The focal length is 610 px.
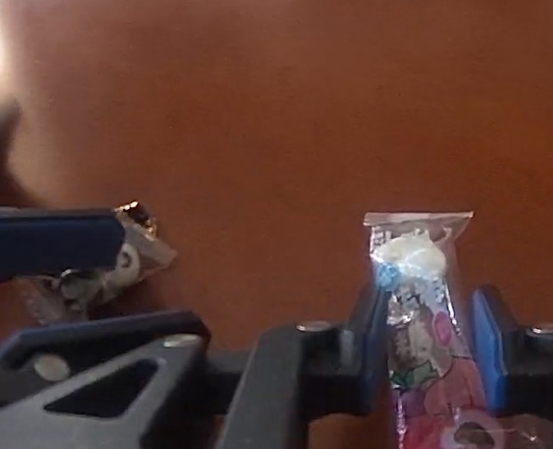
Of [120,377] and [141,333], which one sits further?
[141,333]

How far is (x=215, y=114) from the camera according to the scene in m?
0.26

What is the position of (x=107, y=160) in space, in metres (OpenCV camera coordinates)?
(-0.073, -0.025, 0.251)

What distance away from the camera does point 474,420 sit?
112 millimetres

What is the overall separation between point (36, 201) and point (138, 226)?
0.06m

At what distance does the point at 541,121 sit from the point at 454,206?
6.1 cm

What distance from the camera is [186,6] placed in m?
0.34

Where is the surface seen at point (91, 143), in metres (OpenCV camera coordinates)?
(-0.083, -0.033, 0.260)

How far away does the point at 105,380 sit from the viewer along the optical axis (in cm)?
8.3

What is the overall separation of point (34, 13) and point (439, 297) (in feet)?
1.13

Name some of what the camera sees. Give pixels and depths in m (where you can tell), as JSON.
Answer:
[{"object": "small clear candy packet", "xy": [428, 307]}, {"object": "brown table", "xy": [415, 79], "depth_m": 0.257}]

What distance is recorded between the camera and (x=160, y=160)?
246 millimetres

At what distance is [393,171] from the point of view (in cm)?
22.1

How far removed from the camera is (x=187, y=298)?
19.7cm

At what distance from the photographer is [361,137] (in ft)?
0.78

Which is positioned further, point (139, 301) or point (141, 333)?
point (139, 301)

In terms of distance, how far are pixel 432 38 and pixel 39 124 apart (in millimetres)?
196

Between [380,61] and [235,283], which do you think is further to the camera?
[380,61]
